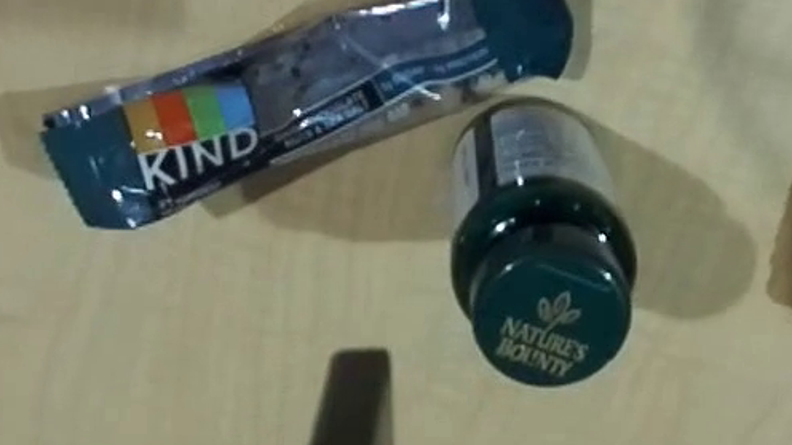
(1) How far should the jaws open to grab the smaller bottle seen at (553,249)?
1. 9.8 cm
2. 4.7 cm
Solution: 2.
